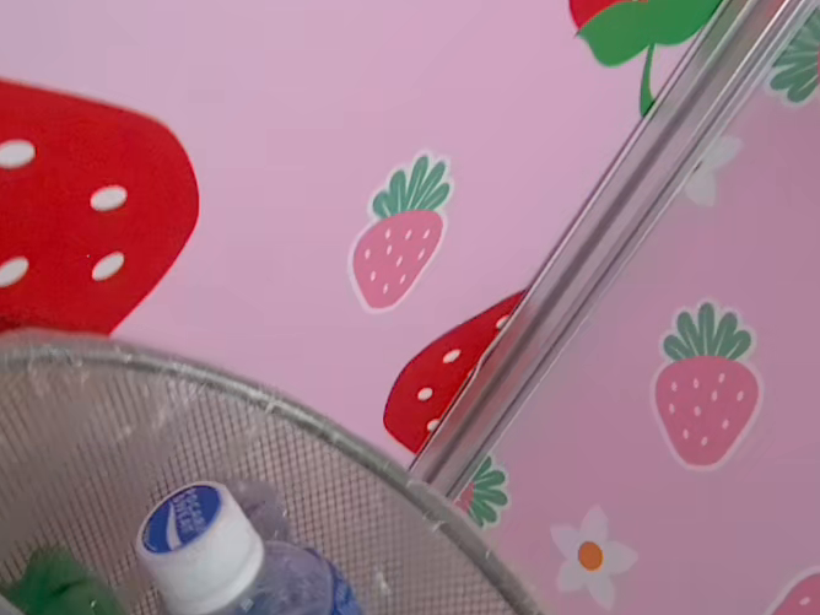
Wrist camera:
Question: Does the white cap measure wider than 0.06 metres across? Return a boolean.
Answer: False

